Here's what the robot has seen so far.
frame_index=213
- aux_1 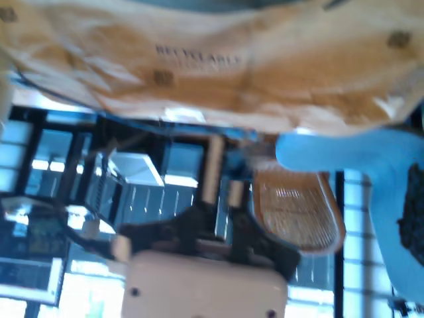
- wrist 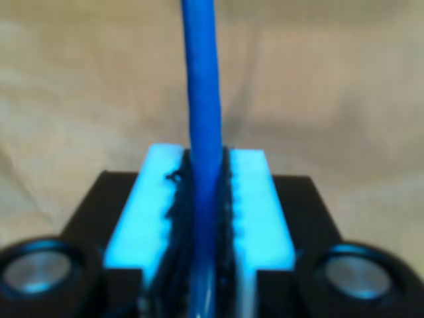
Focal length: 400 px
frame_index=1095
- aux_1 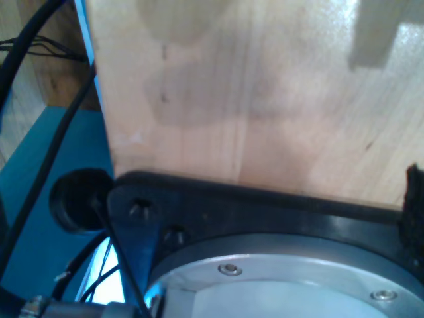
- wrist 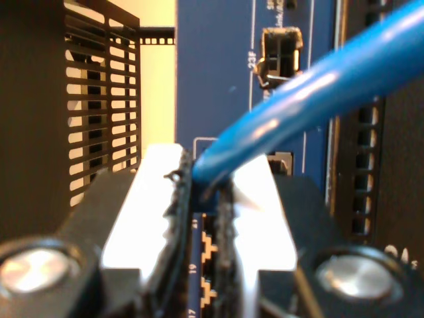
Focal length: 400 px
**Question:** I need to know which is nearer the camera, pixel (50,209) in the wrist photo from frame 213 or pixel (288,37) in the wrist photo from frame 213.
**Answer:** pixel (288,37) in the wrist photo from frame 213

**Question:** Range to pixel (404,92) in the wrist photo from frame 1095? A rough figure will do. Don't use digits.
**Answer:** ten centimetres

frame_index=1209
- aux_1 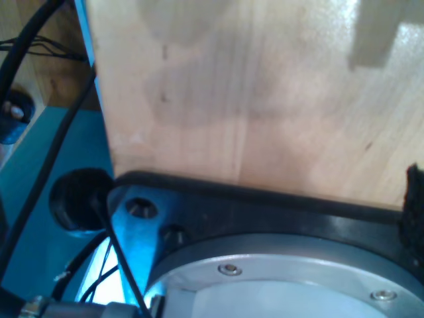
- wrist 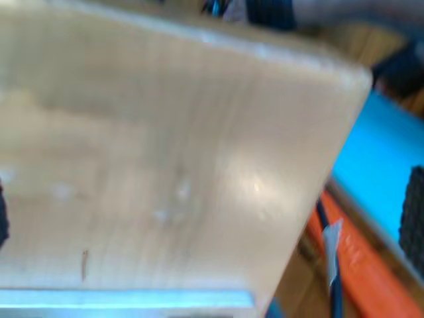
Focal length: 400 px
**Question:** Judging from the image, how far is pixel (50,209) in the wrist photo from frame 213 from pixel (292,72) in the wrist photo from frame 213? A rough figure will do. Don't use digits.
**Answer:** twenty-three centimetres

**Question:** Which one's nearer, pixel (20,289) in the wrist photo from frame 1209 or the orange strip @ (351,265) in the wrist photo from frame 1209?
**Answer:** pixel (20,289) in the wrist photo from frame 1209

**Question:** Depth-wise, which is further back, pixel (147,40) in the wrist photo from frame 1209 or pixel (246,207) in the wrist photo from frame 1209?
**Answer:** pixel (246,207) in the wrist photo from frame 1209

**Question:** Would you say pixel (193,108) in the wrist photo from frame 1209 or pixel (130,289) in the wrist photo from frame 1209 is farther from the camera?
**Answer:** pixel (130,289) in the wrist photo from frame 1209

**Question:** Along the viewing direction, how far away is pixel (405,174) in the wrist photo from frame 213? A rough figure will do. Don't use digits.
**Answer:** twenty-nine centimetres

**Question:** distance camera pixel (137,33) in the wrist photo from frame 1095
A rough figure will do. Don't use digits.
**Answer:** fifty-one centimetres

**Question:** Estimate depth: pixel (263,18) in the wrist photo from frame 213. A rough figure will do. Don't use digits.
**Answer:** twenty-two centimetres

